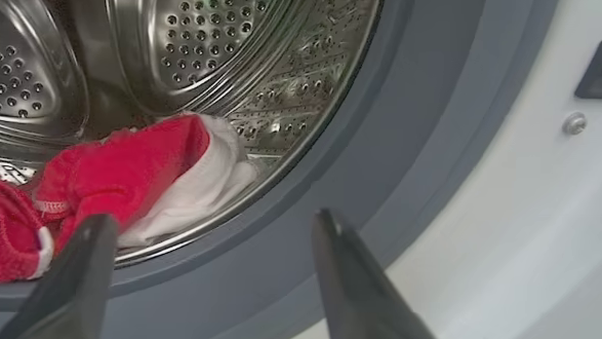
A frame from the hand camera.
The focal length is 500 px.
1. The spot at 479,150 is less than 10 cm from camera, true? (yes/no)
No
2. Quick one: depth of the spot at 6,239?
I'd say 22.8 cm.
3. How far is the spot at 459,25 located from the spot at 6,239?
21.9 cm or so.
